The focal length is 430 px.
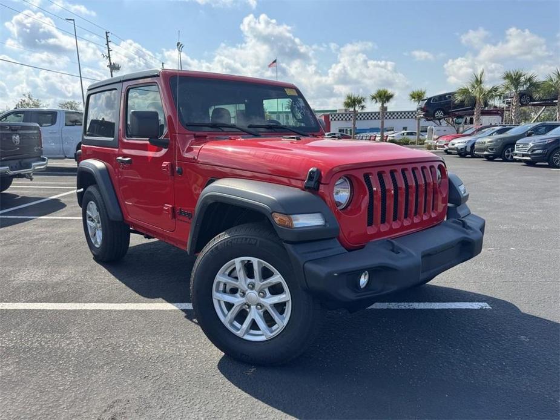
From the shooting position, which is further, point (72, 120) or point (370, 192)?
point (72, 120)

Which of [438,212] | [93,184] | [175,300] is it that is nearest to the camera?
[438,212]

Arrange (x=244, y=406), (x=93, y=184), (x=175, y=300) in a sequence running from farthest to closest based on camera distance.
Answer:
(x=93, y=184), (x=175, y=300), (x=244, y=406)

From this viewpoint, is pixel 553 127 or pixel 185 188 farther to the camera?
pixel 553 127

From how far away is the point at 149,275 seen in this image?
4.61 metres

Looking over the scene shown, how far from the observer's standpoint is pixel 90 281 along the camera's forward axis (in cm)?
443

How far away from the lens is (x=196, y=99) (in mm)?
3770

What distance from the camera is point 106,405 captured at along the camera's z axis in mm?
2457

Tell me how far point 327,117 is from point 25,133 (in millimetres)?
6548

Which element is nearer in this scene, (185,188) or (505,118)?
(185,188)

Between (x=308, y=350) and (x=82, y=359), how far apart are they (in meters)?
1.56

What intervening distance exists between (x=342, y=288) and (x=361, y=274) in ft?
0.52

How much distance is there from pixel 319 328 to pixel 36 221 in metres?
6.38

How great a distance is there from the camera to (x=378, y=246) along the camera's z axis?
2.65m

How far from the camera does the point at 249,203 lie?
2.68m

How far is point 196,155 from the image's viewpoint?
334 cm

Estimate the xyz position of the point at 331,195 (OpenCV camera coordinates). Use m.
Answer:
(0.31, -0.09, 2.58)

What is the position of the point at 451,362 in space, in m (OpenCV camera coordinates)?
(1.15, 1.03, 2.88)

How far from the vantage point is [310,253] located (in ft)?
8.07

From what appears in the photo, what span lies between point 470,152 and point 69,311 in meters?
20.3

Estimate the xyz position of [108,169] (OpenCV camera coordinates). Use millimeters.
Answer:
(-1821, -433, 4523)

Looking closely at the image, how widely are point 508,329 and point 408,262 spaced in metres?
1.39

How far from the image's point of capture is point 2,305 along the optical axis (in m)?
3.87
